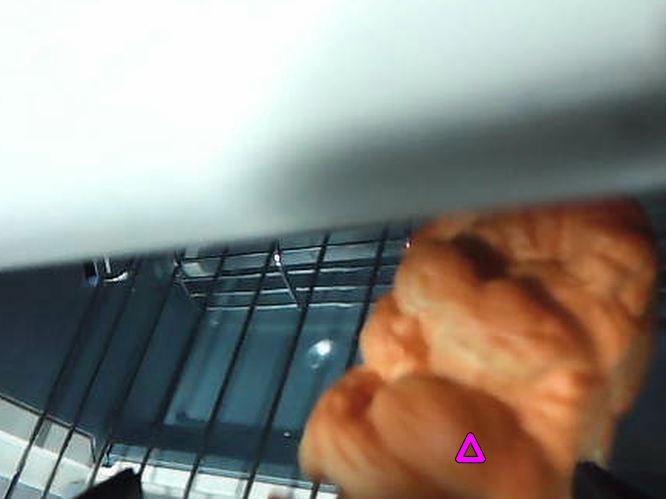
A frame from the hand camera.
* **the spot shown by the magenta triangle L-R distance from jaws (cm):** right by 1.9
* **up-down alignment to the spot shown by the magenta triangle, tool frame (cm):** up by 0.8
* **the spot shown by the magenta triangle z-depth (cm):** 12.0
